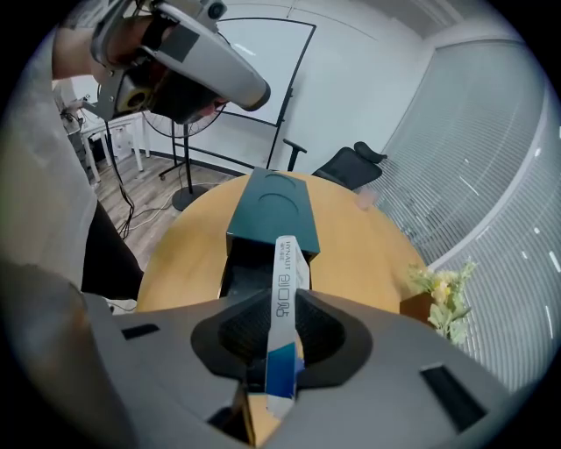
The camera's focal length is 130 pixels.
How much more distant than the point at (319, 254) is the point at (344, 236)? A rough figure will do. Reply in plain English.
About 8 centimetres further away.
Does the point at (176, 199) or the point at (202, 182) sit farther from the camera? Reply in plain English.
The more distant is the point at (202, 182).
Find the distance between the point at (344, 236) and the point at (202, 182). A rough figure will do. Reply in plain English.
It comes to 169 centimetres.
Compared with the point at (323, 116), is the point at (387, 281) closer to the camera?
Yes
